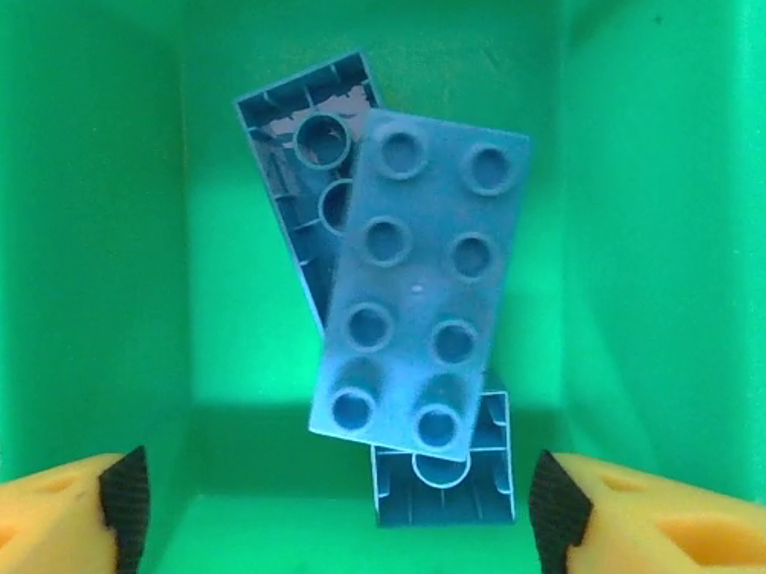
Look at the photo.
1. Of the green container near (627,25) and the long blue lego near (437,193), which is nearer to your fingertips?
the long blue lego
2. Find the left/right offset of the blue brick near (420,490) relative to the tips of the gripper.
right by 0.020 metres
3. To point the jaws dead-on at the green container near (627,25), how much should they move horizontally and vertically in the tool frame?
right by 0.052 metres, up by 0.063 metres
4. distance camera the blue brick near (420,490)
about 0.141 metres
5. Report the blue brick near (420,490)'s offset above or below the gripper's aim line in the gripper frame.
down by 0.039 metres
